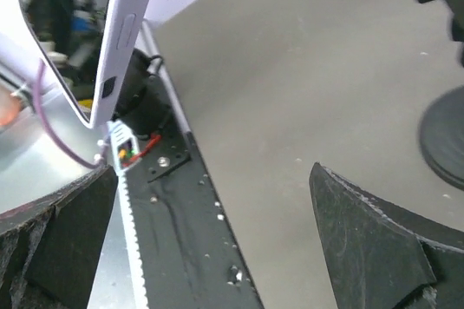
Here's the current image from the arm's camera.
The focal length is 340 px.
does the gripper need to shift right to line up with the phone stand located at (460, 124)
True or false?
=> True.
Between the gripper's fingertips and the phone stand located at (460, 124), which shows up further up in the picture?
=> The phone stand located at (460, 124).
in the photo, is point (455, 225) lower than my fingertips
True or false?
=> True.
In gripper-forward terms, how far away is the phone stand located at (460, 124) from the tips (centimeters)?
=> 11.7
